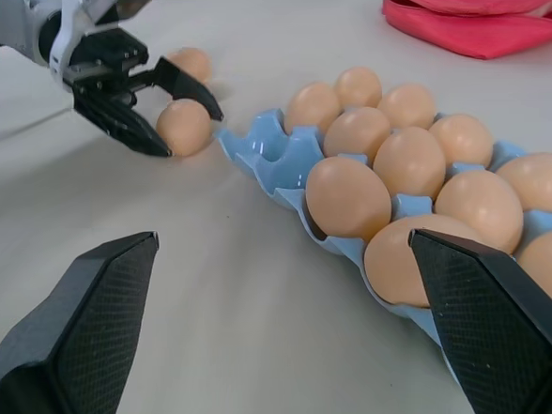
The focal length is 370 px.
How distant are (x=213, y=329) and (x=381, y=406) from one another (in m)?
0.079

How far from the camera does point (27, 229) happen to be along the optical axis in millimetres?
235

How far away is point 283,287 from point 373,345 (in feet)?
0.167

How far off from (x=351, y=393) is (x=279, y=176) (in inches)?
5.01

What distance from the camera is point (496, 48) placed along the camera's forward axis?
0.389 meters

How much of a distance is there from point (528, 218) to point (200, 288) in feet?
0.535

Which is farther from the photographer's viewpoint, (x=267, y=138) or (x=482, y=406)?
(x=267, y=138)

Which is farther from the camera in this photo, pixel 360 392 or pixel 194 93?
pixel 194 93

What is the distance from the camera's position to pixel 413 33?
448 millimetres

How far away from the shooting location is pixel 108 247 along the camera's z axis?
82 millimetres

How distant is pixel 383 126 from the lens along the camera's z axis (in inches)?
8.73

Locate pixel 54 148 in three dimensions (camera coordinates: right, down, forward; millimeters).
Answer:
(-186, -49, 306)

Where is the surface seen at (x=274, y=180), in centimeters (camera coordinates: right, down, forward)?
(-0.1, -1.6, 22.6)

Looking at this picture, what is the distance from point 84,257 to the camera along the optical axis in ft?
0.247

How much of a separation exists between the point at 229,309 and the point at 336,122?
0.434 ft

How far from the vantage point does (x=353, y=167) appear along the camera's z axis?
184 mm

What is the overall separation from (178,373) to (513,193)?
0.171 metres

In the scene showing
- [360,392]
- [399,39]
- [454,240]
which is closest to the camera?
[454,240]

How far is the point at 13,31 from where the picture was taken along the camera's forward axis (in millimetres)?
277

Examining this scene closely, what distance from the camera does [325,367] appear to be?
0.511 ft

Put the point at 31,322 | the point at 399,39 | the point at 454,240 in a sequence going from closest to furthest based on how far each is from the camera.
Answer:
the point at 31,322 < the point at 454,240 < the point at 399,39

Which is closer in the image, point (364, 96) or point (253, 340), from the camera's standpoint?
point (253, 340)

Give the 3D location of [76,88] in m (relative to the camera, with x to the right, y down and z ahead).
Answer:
(-0.143, -0.085, 0.261)
